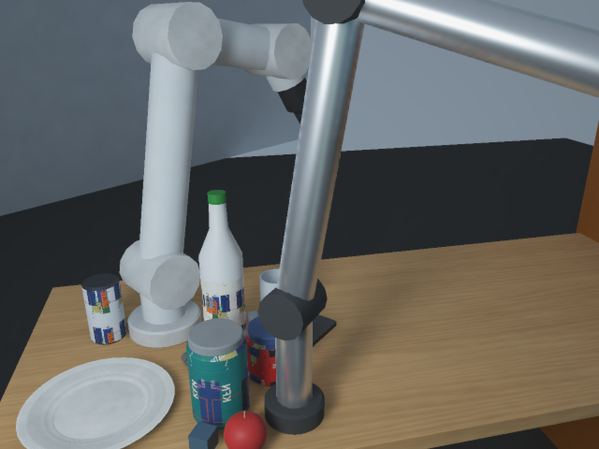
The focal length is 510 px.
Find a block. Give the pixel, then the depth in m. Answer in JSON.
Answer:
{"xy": [203, 436], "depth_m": 0.711}

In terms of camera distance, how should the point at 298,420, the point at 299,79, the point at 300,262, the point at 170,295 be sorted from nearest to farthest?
1. the point at 300,262
2. the point at 298,420
3. the point at 170,295
4. the point at 299,79

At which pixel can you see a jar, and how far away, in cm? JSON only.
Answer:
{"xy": [217, 370], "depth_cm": 71.9}

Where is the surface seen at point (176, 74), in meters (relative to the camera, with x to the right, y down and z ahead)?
(-0.205, -0.250, 0.854)

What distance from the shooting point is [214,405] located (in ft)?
2.428

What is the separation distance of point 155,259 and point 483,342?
628mm

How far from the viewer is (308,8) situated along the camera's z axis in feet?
1.753

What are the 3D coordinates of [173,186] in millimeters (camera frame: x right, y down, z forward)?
(-222, -67, 902)

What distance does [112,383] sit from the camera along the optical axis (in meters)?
0.858

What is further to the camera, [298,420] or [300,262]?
[298,420]

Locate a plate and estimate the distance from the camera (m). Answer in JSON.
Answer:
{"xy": [96, 406], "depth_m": 0.805}

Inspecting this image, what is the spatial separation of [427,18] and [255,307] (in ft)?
2.432

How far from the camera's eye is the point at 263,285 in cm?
99.0

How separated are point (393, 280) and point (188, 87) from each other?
0.644m

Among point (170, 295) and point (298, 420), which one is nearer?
point (298, 420)

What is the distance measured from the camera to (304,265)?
66.4 cm

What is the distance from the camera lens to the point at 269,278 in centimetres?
103.7

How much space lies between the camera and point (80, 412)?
2.605 feet

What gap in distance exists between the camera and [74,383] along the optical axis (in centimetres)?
84.9

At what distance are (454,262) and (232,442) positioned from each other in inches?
31.46
